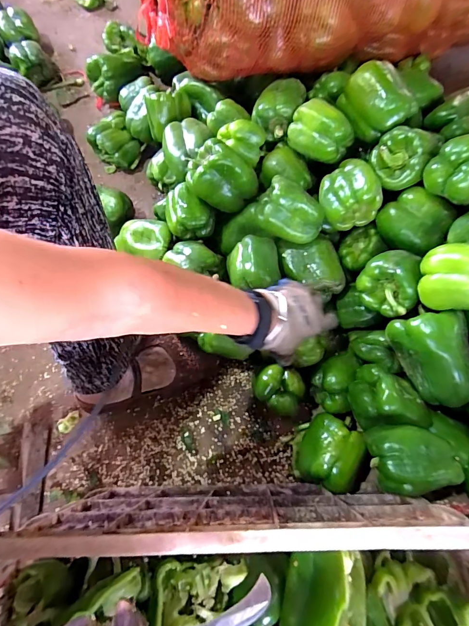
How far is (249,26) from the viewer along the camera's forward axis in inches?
20.76

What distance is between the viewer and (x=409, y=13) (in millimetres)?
617

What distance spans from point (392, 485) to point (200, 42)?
685mm

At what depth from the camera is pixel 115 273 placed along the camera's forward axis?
26.1cm

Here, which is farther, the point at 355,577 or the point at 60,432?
the point at 60,432

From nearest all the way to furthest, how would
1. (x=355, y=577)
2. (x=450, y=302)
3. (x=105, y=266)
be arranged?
(x=105, y=266) < (x=355, y=577) < (x=450, y=302)

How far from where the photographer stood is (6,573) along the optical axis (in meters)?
0.389

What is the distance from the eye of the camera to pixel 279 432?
600 mm

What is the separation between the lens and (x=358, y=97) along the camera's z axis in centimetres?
53.0

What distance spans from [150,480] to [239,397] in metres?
0.190

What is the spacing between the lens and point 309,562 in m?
0.358

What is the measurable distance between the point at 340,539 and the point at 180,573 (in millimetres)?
191

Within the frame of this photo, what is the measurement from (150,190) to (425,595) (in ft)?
2.436

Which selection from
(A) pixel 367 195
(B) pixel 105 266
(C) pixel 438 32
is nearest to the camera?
(B) pixel 105 266

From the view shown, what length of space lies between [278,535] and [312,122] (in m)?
0.521

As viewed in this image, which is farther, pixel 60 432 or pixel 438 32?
pixel 438 32

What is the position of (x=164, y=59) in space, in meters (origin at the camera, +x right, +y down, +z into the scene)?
(-0.151, -0.538, 0.768)

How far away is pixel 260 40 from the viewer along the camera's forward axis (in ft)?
1.815

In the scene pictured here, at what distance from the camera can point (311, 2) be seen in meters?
0.536

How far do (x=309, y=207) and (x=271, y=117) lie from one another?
179mm

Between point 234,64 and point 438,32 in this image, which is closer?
point 234,64

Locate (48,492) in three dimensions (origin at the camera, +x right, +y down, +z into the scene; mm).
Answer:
(-298, 286, 584)

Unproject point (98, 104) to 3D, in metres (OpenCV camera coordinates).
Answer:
(-0.304, -0.465, 0.804)
